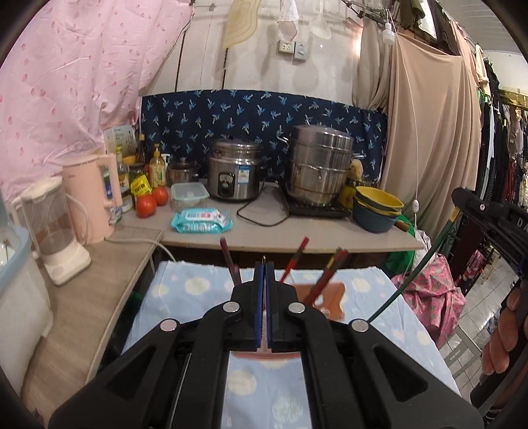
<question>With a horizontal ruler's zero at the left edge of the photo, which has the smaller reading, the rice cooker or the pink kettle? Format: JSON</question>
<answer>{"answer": "the pink kettle"}</answer>
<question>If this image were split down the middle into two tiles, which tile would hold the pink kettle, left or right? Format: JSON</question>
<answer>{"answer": "left"}</answer>
